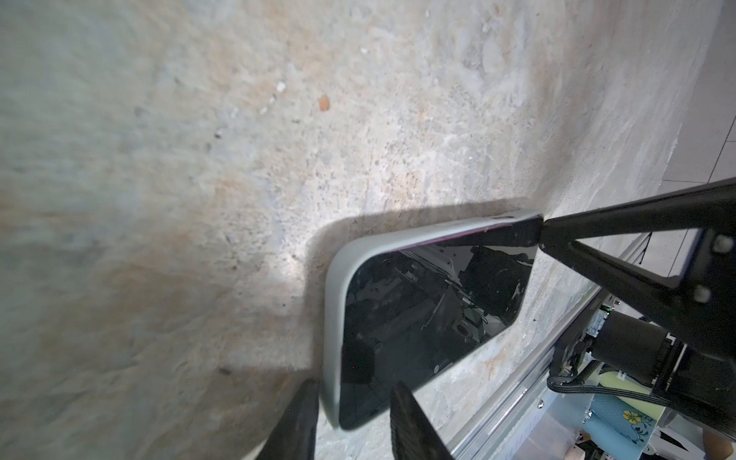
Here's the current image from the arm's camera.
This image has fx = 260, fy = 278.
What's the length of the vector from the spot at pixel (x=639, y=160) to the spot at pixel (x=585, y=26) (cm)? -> 24.2
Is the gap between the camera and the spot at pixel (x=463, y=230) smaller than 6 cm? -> No
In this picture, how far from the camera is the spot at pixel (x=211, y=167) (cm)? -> 6.0
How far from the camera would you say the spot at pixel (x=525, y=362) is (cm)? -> 24.2
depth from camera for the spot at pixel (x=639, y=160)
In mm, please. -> 288
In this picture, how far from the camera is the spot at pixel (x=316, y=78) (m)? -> 0.068
